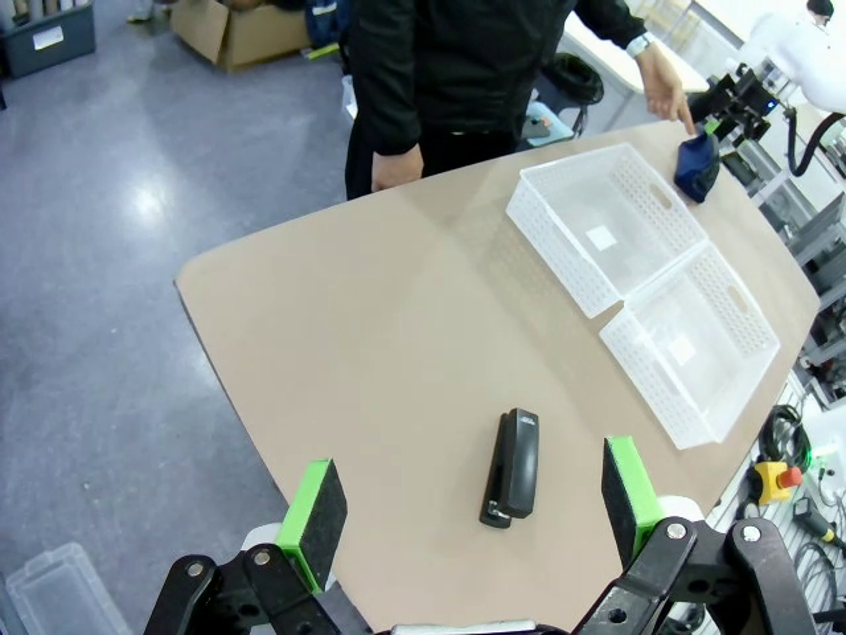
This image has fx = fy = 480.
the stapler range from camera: 0.435 m
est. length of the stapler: 0.120 m
